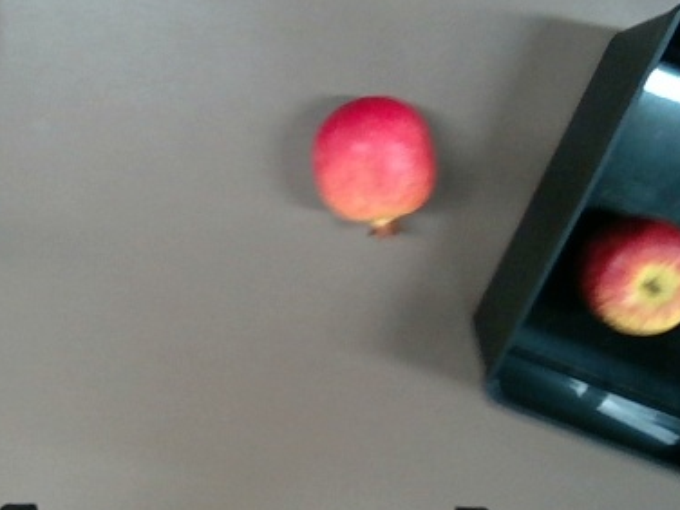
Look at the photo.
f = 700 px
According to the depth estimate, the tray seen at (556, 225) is 41 cm from the camera.
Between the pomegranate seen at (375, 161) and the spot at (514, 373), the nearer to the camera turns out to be the pomegranate seen at (375, 161).
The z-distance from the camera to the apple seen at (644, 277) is 43 cm.
